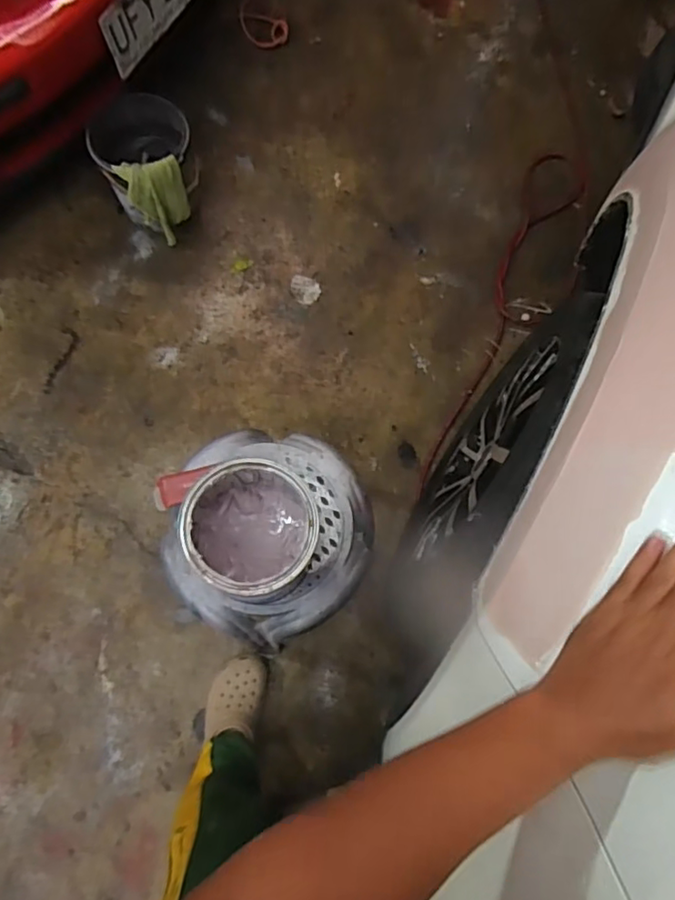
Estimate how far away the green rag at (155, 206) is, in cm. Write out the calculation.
Opposite edges: (124, 162), (174, 246)
True size ~ 23.2 cm
Size in pixels = sqrt((174 - 124)**2 + (246 - 162)**2) = 98 px
Focal length ~ 570 px
Depth = focal length * true size / size in pixels = 570 * 23.2 / 98 = 134.9 cm
